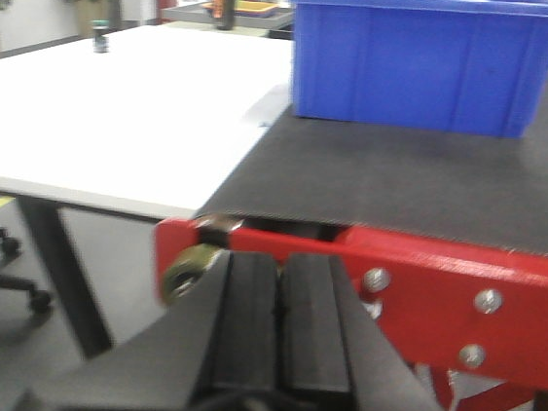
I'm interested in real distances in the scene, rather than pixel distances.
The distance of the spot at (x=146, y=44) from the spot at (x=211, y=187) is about 38.7 inches.
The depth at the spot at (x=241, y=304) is 4.0 inches.
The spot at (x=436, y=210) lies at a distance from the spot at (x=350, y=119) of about 10.4 inches.
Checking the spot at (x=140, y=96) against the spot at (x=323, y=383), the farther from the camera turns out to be the spot at (x=140, y=96).
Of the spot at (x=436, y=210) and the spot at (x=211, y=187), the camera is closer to the spot at (x=436, y=210).
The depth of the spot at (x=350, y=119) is 27.2 inches.
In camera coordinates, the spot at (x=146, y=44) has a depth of 54.4 inches.
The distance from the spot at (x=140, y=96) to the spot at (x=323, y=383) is 35.0 inches.
